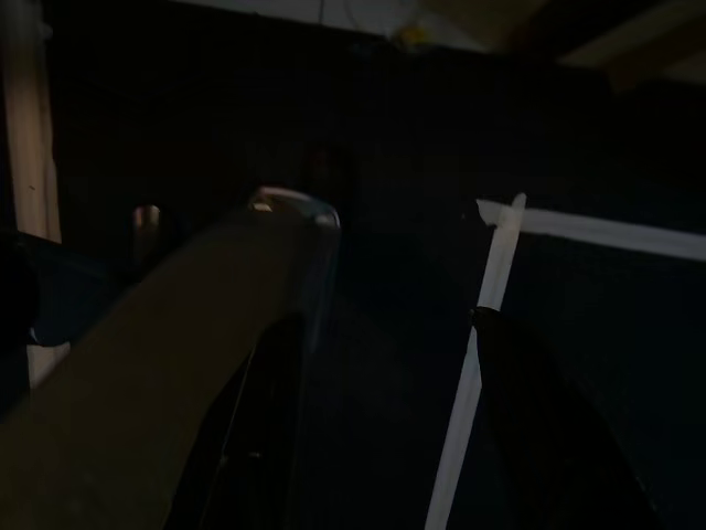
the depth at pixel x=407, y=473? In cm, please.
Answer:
70.1 cm
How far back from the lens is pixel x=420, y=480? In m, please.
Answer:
0.701 m
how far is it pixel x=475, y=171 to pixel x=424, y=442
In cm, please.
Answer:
41.3 cm
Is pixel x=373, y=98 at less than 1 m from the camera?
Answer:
Yes
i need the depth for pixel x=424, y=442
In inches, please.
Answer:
27.1 in
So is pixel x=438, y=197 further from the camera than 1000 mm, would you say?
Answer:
No
